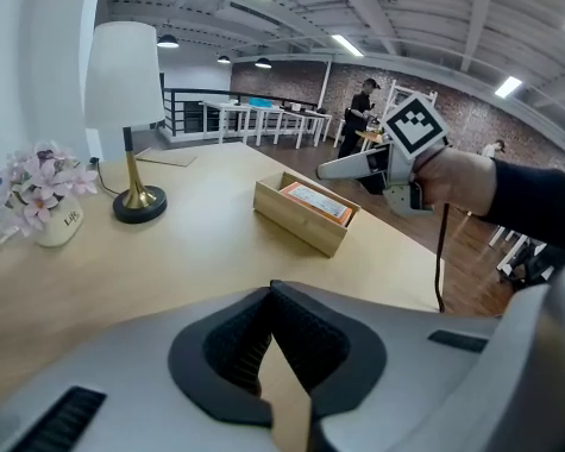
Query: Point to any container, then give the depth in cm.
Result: (x=295, y=225), 39 cm
